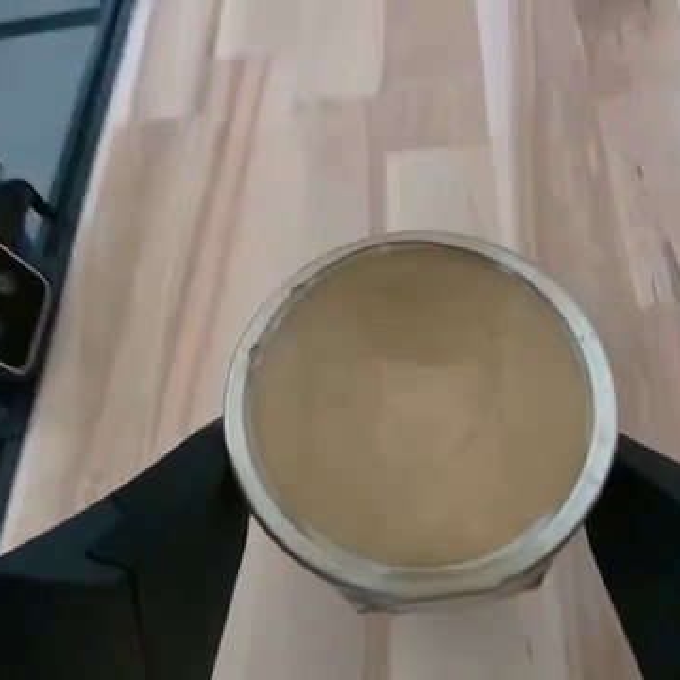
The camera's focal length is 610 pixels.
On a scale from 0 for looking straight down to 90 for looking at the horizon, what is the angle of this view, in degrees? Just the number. 28
